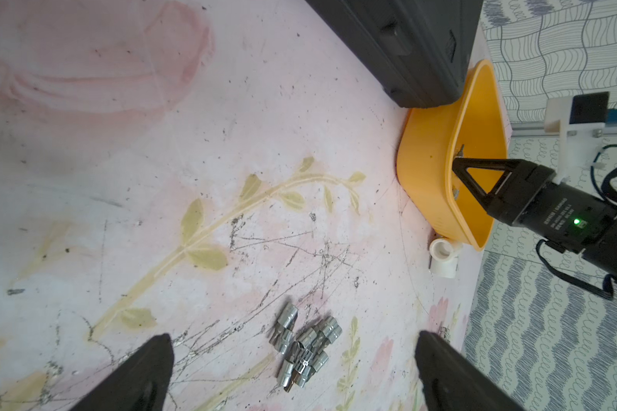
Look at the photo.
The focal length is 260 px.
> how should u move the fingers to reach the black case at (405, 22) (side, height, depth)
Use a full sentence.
The displacement from the fingertips to the black case in the end-effector frame is 78 millimeters right, 111 millimeters up and 153 millimeters forward.
